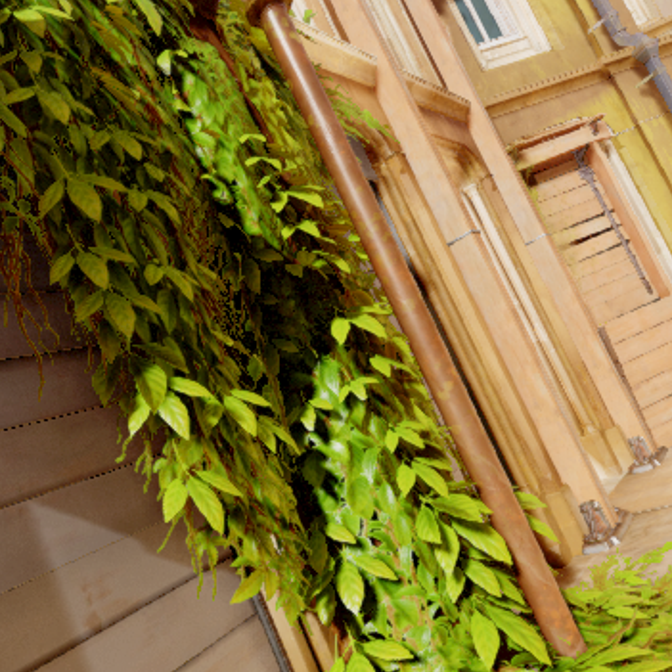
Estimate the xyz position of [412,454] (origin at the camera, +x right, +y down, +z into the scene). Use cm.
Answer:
(39, 62, 315)

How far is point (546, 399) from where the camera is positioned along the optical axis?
526cm

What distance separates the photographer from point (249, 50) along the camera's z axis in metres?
3.83

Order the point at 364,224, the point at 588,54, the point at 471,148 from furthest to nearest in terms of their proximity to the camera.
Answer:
the point at 588,54
the point at 471,148
the point at 364,224

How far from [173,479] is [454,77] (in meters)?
6.94

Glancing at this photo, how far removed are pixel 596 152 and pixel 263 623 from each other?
7383mm

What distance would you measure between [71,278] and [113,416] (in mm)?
731

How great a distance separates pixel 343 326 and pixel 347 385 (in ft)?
0.94

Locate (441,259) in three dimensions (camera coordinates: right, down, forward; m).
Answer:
(0.91, -0.66, 5.47)

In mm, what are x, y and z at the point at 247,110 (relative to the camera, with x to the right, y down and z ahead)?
(-516, -1289, 3581)

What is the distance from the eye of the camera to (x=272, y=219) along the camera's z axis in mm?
3204

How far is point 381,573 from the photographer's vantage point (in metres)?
2.70

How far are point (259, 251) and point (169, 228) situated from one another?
0.48 metres

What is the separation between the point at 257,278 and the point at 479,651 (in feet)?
6.27

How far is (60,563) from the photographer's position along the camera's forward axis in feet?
7.11

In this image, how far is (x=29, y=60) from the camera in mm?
2300

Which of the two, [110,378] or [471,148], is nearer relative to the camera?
[110,378]

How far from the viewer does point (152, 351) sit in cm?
218

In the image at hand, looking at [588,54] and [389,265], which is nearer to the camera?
[389,265]

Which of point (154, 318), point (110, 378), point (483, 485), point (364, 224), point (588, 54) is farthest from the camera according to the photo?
point (588, 54)

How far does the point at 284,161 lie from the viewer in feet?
11.9

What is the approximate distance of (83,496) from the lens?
7.69 feet
